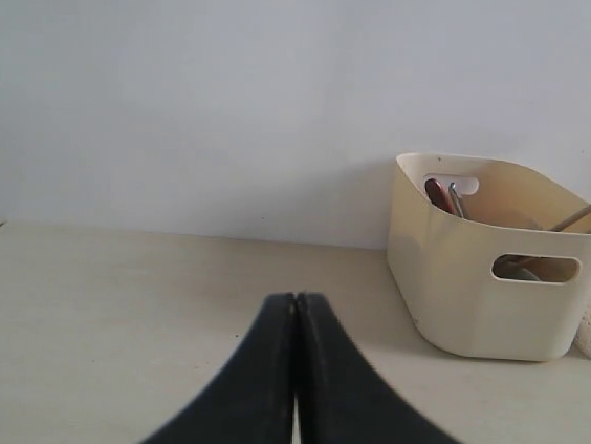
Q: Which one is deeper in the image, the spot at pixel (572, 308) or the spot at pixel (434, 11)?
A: spot at pixel (434, 11)
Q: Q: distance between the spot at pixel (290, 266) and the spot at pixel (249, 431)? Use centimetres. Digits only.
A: 57.6
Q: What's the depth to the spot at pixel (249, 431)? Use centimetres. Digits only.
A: 6.7
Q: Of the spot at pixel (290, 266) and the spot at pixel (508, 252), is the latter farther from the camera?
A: Nope.
